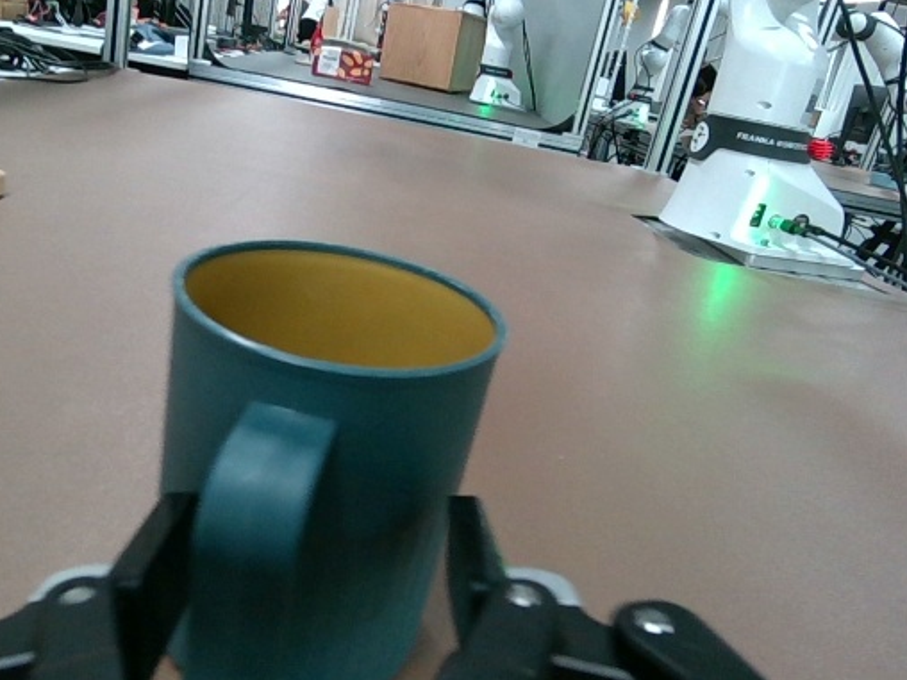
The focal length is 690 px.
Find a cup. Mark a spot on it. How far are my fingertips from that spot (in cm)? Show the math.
Where the fingertips would meet: at (321, 524), depth ≈ 16.4 cm
Cup: at (329, 372), depth ≈ 12.5 cm
Forward = object depth - fingertip depth = 12.5 - 16.4 = -3.9 cm
Right of the fingertips ≈ 0.4 cm
Down from the fingertips ≈ -4.3 cm
Total distance = sqrt(forward^2 + right^2 + down^2) = sqrt((-3.9)^2 + 0.4^2 + (-4.3)^2) = 5.8 cm
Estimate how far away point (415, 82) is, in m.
3.00
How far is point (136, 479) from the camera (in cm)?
23.2
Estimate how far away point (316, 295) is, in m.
0.19
